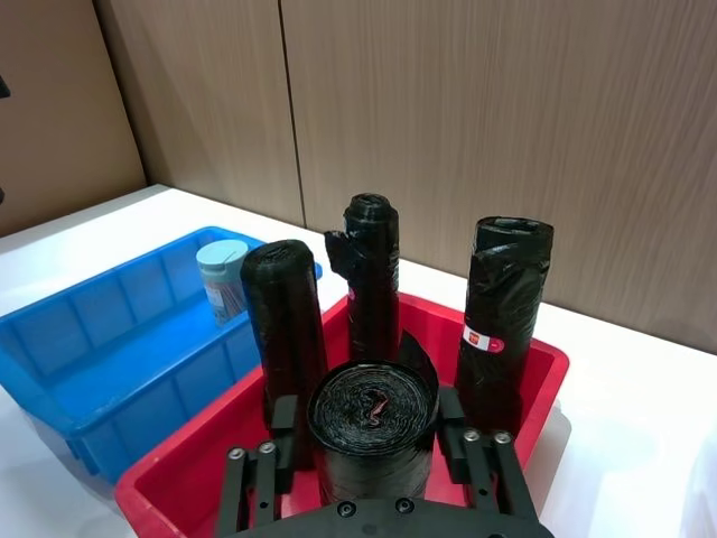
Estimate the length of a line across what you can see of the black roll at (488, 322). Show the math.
True size ≈ 4.2 cm
Opposite edges: (465, 319), (532, 328)
Size in pixels = √((532 - 465)² + (328 - 319)²) = 68 px
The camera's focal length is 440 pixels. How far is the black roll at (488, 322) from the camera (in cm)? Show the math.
Depth = focal length × true size / size in pixels = 440 × 4.2 / 68 = 27.2 cm
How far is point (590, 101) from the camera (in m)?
0.366
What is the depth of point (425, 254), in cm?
54.6
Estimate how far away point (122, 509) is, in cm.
22.1
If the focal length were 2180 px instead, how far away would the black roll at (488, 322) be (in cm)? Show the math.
Depth = focal length × true size / size in pixels = 2180 × 4.2 / 68 = 134.6 cm
